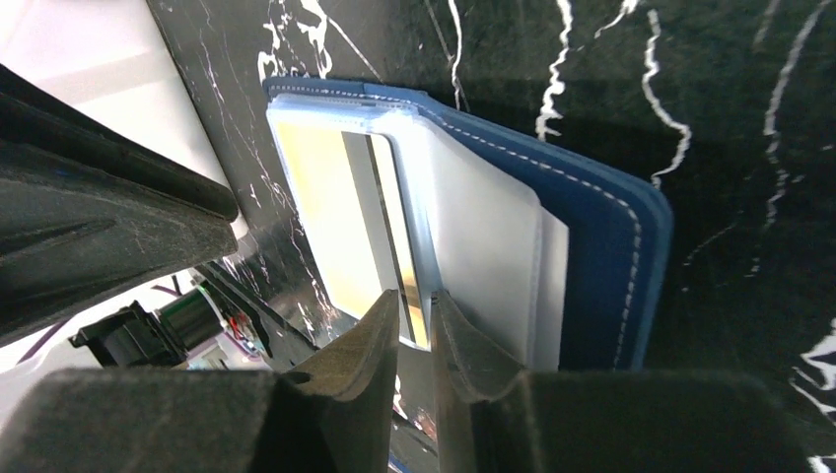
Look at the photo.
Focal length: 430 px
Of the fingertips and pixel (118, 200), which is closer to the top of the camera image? pixel (118, 200)
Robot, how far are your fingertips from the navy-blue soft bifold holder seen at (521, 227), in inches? 2.2
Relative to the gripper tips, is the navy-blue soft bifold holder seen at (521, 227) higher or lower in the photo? higher
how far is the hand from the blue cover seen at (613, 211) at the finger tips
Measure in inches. 3.0
